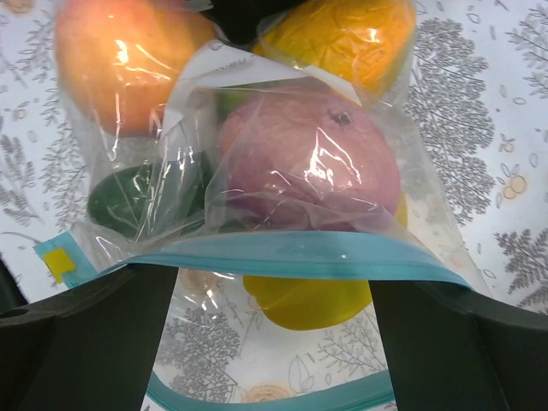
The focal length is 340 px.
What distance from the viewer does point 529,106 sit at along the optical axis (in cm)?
21.1

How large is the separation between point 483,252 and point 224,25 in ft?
0.688

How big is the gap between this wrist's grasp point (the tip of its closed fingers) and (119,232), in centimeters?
8.0

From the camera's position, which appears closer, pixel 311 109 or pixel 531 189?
pixel 311 109

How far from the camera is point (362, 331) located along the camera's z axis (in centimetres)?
22.3

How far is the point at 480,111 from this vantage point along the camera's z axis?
21.2cm

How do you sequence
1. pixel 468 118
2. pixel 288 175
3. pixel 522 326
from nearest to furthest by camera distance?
pixel 522 326, pixel 288 175, pixel 468 118

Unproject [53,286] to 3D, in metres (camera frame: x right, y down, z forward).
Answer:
(-0.151, 0.053, 0.228)

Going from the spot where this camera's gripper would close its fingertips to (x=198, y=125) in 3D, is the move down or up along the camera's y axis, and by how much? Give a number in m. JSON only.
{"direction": "up", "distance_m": 0.056}

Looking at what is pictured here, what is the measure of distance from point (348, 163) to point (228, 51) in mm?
75

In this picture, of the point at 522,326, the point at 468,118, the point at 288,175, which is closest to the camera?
the point at 522,326

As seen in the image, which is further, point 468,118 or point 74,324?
point 468,118

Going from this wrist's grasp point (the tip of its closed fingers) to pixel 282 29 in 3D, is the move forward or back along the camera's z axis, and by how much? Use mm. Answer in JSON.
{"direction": "forward", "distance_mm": 19}

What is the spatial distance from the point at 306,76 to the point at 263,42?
0.140ft

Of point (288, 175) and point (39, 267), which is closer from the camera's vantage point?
point (288, 175)

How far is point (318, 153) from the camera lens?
5.15 inches

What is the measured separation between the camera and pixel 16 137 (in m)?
0.222

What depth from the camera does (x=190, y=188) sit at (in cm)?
15.6

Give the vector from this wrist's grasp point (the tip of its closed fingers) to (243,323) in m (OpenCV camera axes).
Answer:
(-0.019, 0.057, 0.076)

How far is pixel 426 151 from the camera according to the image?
21.4 cm

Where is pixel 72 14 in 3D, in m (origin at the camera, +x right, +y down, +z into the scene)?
(-0.091, -0.088, 0.150)

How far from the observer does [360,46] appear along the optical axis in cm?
16.0

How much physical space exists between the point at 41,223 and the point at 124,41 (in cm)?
14.5

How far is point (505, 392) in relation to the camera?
0.063 m

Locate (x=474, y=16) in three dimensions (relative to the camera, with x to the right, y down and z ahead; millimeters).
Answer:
(126, -121, 209)

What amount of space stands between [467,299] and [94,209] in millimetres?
166

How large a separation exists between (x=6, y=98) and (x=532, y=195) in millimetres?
350
